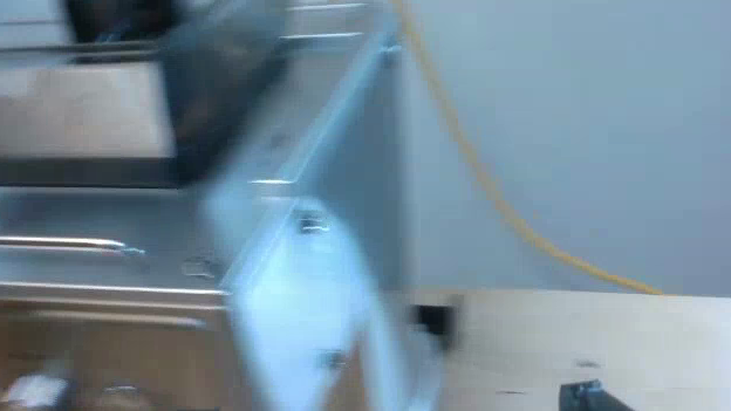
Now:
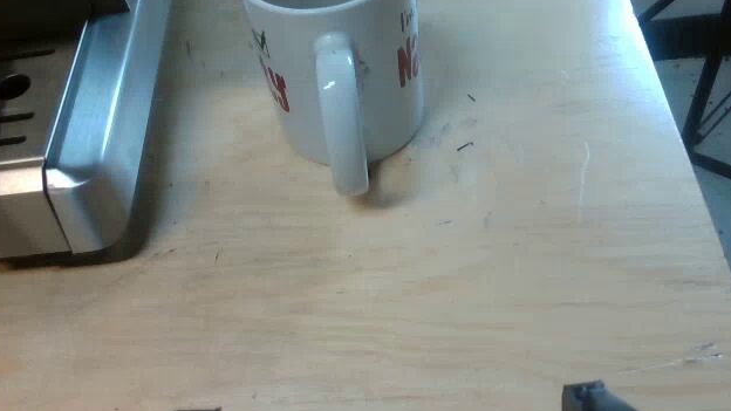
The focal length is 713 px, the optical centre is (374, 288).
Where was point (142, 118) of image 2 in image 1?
out of view
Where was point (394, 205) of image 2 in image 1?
out of view
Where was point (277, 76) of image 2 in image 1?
out of view
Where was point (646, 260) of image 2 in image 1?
out of view
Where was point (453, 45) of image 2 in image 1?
out of view
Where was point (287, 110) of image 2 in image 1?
out of view
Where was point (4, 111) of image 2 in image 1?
out of view
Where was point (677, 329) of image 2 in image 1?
out of view
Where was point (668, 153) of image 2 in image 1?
out of view
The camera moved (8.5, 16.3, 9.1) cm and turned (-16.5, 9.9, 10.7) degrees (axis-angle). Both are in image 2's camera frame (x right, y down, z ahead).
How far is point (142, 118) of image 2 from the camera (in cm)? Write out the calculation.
Same point in image 1: out of view, so can't triangulate
Depth ≈ 37.3 cm
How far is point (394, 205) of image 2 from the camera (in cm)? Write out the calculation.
Same point in image 1: out of view, so can't triangulate
Depth ≈ 35.9 cm
